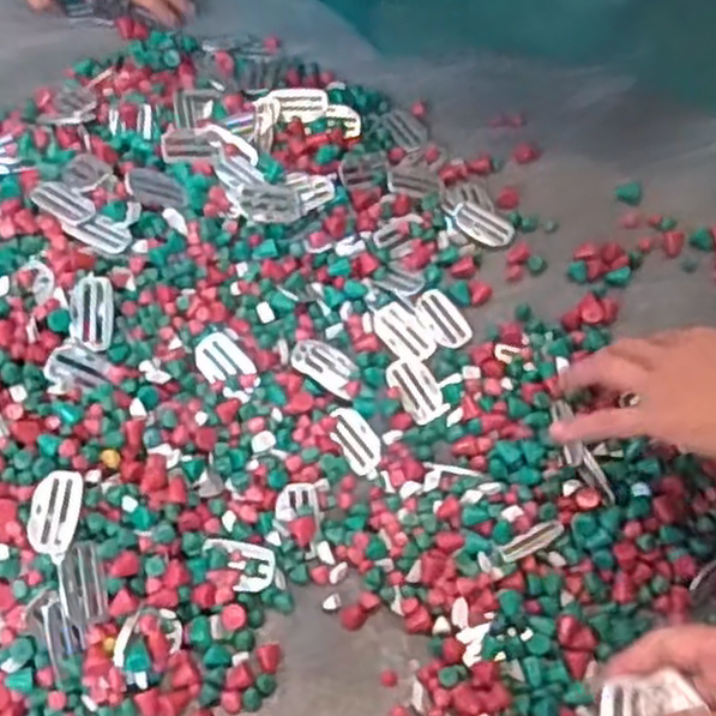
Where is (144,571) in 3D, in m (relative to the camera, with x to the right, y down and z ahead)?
(-0.124, 0.124, 0.544)

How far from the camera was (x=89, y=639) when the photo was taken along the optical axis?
0.531 m

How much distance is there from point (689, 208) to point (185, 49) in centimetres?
42.4

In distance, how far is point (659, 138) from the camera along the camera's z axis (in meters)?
0.753

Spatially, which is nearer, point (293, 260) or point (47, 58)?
point (293, 260)

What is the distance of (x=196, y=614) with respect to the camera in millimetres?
559

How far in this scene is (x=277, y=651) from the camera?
21.97 inches

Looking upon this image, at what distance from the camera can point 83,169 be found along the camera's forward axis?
645 mm

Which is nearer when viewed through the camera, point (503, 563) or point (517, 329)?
point (503, 563)

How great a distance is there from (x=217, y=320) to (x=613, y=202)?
0.324m

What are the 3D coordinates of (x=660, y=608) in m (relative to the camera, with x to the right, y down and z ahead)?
(0.182, 0.151, 0.577)

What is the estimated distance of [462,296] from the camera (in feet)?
2.228

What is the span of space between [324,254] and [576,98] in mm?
263

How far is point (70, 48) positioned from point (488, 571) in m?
0.523

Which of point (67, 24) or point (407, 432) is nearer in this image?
point (407, 432)

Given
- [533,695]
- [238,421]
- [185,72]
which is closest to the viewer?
[533,695]

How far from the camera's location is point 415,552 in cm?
58.7

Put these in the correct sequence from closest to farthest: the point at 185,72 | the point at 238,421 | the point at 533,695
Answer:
the point at 533,695 < the point at 238,421 < the point at 185,72

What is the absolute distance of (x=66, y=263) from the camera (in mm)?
604

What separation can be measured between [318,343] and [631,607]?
0.856 ft

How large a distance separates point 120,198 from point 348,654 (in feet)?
1.090

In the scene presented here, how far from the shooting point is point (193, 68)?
75.0 cm

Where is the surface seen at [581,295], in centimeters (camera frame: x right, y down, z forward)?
(15.9, -4.4, 68.4)
